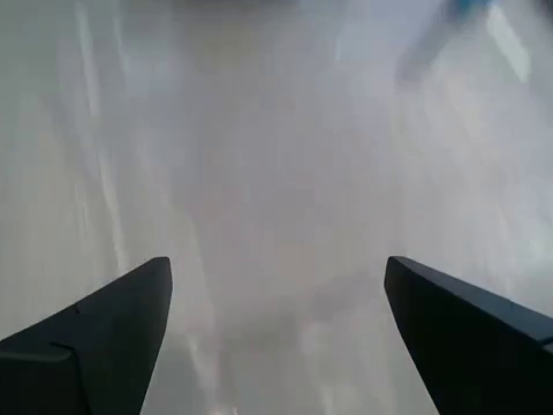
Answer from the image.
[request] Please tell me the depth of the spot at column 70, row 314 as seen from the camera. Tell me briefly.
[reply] Close to 67 mm.
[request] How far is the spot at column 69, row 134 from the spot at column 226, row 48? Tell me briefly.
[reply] About 179 mm, straight-line.
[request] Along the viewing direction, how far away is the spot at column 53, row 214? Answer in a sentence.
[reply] It's 278 mm away.
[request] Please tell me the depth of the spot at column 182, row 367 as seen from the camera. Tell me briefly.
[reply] Depth: 262 mm.
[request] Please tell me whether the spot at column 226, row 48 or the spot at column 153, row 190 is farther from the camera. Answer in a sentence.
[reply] The spot at column 226, row 48 is further.
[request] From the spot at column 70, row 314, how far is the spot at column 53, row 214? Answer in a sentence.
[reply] My estimate is 252 mm.
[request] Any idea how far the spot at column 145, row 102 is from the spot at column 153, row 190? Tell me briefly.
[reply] approx 91 mm
